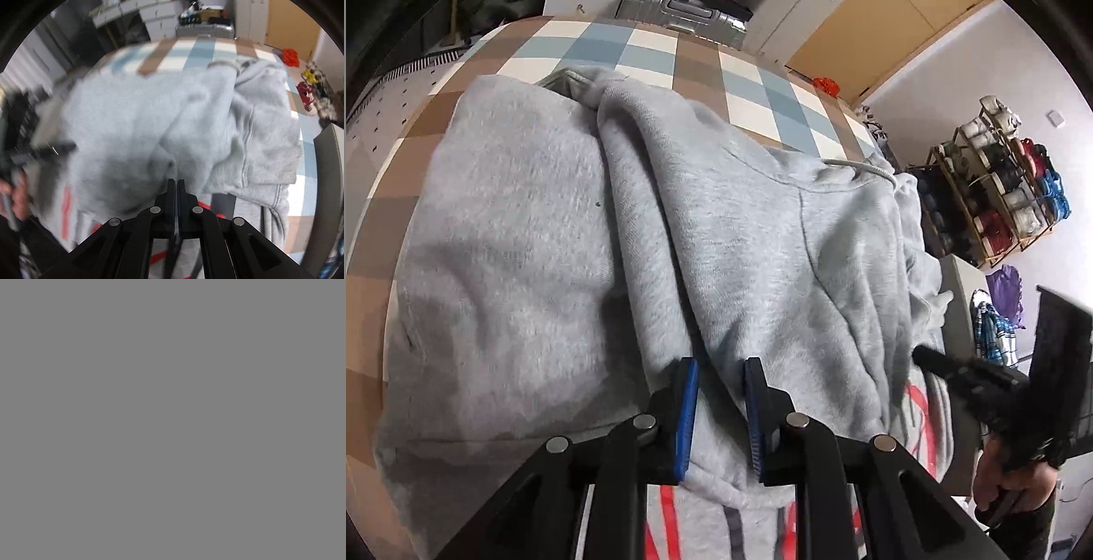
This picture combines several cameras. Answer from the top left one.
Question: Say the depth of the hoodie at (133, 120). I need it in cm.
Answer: It's about 16.5 centimeters away.

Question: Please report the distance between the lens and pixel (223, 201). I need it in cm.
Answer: Pixel (223, 201) sits about 13.6 centimeters away.

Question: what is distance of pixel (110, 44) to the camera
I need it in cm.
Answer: Roughly 114.2 centimeters.

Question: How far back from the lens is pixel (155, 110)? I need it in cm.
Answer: It's about 16.2 centimeters away.

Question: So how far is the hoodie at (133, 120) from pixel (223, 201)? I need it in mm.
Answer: Just about 149 millimeters.

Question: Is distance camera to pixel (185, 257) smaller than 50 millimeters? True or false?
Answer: false

